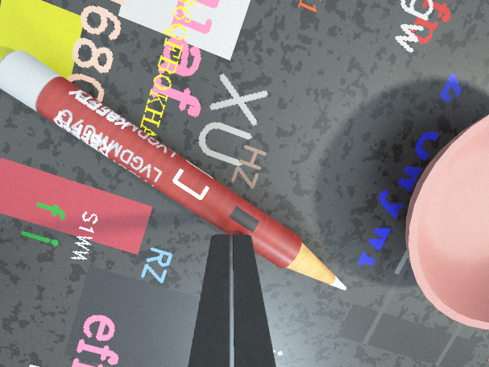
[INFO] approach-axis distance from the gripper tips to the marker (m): 0.008
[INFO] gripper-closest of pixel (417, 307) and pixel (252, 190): pixel (252, 190)
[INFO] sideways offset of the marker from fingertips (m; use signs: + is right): -0.026
